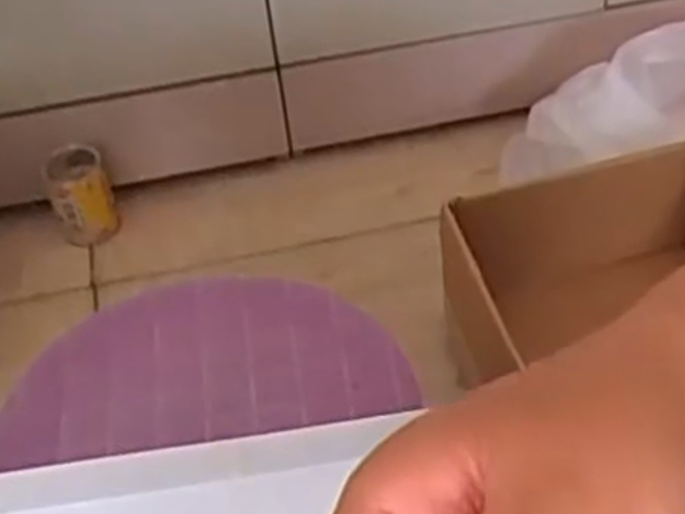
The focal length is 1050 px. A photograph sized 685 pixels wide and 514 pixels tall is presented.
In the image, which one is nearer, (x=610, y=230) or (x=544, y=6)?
(x=610, y=230)

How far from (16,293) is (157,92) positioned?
265 millimetres

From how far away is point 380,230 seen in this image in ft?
3.92

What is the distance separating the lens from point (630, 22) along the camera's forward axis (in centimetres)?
122.8

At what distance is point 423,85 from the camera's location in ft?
4.00

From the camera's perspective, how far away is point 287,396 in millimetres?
707

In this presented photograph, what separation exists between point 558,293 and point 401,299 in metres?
0.16

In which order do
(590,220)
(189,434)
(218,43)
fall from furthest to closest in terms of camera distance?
(218,43), (590,220), (189,434)

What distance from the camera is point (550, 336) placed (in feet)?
3.40

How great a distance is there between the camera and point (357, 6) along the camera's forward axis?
113.4cm

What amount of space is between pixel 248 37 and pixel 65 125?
8.46 inches

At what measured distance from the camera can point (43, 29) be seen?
1062 millimetres

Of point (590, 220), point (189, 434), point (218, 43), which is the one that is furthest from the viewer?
point (218, 43)

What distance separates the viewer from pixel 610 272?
41.16 inches

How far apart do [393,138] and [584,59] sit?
24.8cm

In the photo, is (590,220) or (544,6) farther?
(544,6)

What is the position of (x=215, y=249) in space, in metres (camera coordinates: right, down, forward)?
(-0.144, -0.009, 1.208)

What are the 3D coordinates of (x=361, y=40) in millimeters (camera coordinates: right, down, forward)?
(21, -237, 1156)

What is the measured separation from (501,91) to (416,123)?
0.11 m

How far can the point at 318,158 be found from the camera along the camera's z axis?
1249mm

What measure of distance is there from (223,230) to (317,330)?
0.49 metres

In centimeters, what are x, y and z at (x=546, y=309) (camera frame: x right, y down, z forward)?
(20.1, 5.2, 103.2)
